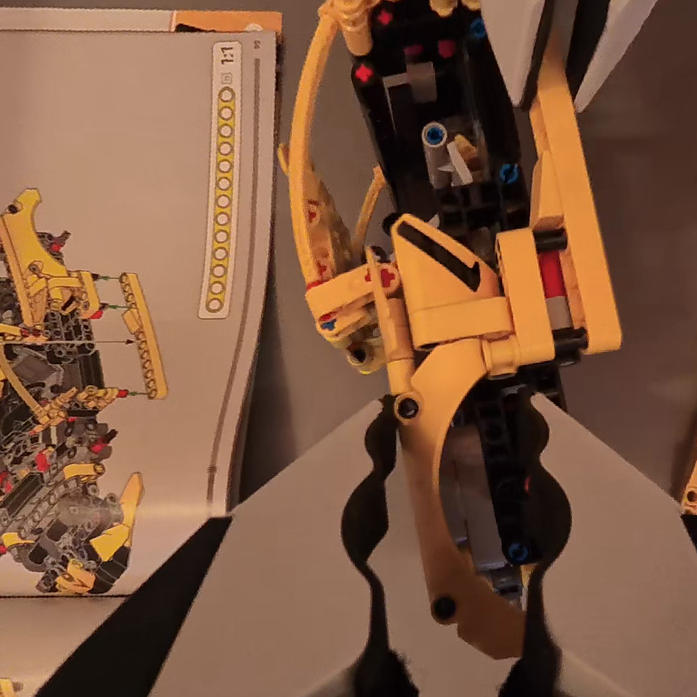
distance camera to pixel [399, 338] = 0.14 meters.
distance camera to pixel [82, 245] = 0.30 meters.
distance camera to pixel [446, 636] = 0.22 meters.
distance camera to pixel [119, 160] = 0.31 meters.
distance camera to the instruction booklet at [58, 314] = 0.29 meters.
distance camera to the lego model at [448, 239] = 0.14 meters.
